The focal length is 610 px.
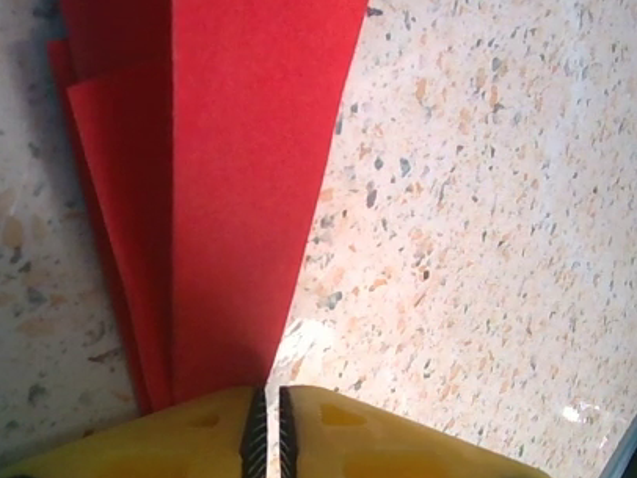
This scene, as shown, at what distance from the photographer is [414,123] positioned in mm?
109

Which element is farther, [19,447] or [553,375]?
[553,375]

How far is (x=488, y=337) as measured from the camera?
0.510ft

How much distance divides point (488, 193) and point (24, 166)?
0.332ft

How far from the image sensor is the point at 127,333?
0.075 meters

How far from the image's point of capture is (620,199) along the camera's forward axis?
0.662 feet

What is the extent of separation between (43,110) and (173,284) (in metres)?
0.026

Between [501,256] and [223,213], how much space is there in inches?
3.60

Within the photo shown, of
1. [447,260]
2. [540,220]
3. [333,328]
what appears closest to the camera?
[333,328]

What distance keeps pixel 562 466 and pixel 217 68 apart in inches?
8.37

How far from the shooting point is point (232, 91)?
0.070 metres

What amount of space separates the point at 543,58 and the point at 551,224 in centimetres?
4.7

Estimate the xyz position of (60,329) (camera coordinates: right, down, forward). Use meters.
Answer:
(-0.030, 0.011, 0.069)

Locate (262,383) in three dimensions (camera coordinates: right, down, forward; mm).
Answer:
(-9, 22, 94)

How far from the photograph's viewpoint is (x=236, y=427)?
75 mm

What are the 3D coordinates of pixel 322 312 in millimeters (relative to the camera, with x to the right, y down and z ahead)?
(0, 12, 104)

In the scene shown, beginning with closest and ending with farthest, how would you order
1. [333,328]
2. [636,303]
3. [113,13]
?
[113,13] → [333,328] → [636,303]

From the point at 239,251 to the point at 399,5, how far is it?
49 mm

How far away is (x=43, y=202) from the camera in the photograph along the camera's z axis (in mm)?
63

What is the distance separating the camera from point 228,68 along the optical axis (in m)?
0.068

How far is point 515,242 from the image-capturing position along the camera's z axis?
15.3 centimetres

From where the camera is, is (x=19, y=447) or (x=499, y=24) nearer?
(x=19, y=447)

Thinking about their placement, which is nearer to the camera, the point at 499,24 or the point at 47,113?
the point at 47,113
